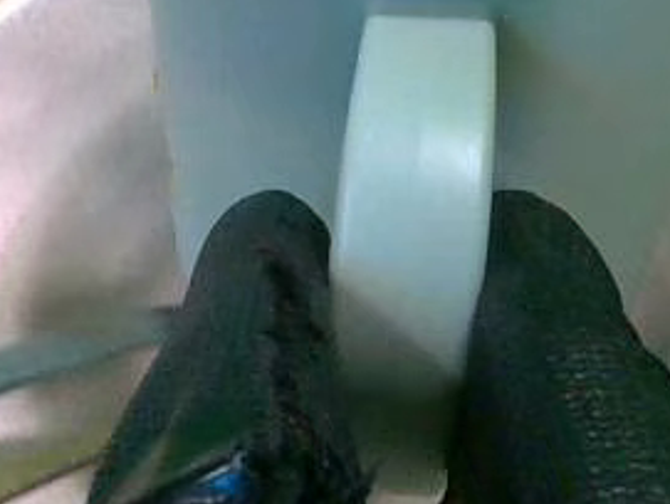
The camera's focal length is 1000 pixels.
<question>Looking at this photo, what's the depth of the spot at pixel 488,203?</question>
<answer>~3.0 inches</answer>
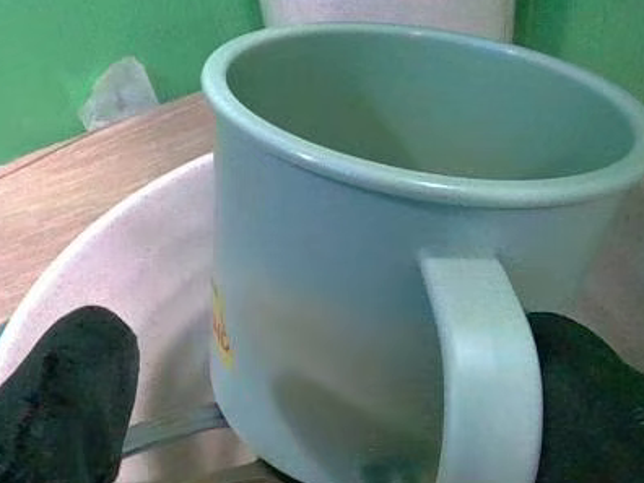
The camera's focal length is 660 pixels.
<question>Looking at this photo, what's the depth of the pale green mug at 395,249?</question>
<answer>~3.8 inches</answer>
